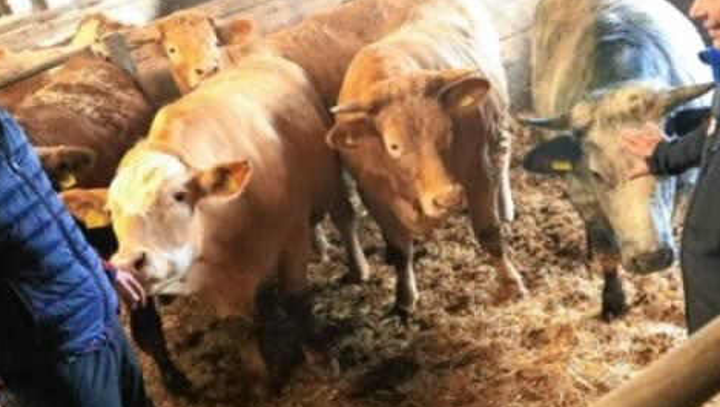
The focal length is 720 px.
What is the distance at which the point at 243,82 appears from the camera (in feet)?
15.6

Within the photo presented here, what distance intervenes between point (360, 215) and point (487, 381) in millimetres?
2815

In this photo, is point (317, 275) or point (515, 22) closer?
point (317, 275)

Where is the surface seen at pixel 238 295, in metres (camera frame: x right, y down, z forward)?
(-0.67, 0.51, 3.99)

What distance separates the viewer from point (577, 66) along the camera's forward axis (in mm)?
4493

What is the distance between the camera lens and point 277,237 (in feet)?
13.5

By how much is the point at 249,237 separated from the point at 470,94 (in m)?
1.48

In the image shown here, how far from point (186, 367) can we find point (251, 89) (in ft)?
6.17

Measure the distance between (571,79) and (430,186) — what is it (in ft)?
4.16

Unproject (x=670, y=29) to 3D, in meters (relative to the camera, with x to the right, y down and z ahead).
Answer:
(1.95, -1.09, 4.56)

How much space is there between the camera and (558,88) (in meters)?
4.77

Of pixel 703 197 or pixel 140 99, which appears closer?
pixel 703 197

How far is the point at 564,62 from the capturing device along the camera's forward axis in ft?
15.8

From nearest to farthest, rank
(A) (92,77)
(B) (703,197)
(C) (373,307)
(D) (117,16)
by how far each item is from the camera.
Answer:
(B) (703,197)
(C) (373,307)
(A) (92,77)
(D) (117,16)

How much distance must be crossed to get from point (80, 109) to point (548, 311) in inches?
141

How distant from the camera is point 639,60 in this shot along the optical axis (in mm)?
4116

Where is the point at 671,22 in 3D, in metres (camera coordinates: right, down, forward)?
(2.04, -1.18, 4.76)

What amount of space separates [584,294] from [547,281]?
0.33 meters

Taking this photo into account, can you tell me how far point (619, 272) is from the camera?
430 centimetres

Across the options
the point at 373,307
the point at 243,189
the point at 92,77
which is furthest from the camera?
the point at 92,77

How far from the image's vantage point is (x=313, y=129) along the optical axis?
4.74m

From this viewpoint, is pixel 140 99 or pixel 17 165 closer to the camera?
pixel 17 165

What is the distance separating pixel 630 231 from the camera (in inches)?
139
